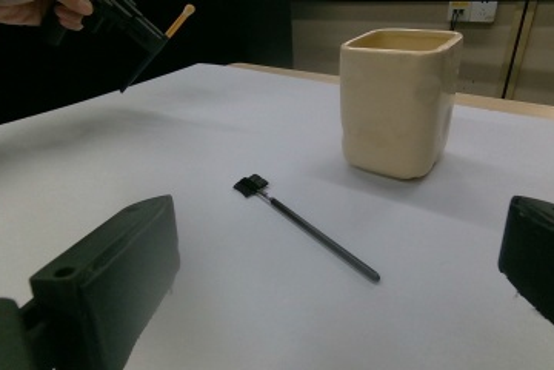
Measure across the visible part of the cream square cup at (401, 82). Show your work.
Actual size ≈ 13.6 cm
Opposite edges: (401, 30), (401, 178)
Apparent size = 178 - 30 = 148 px
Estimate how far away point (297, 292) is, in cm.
20.8
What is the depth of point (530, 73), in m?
1.296
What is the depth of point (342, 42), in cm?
167.1
